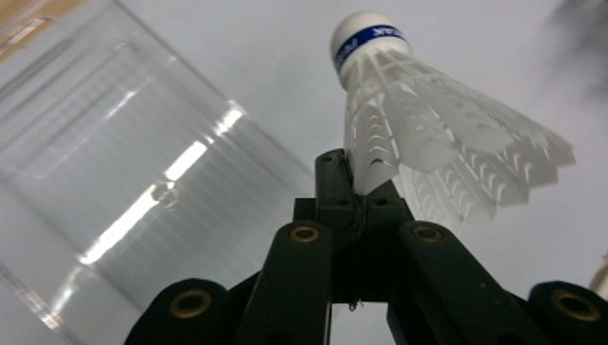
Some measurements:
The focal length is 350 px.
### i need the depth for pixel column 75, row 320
Somewhere near 260 millimetres.

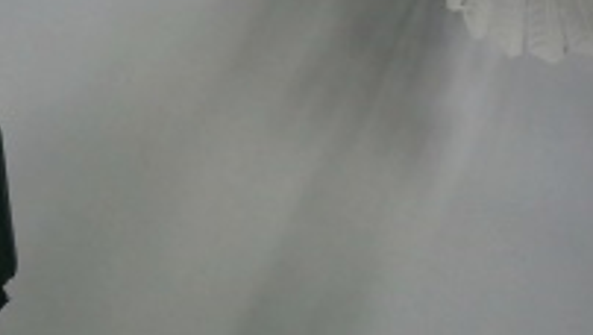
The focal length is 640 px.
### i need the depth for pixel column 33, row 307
Somewhere near 204 millimetres.

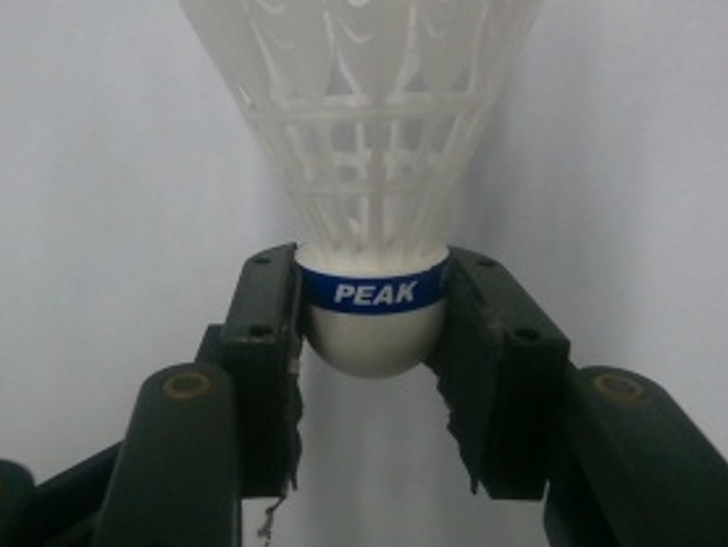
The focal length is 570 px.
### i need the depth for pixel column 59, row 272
Somewhere near 131 millimetres.

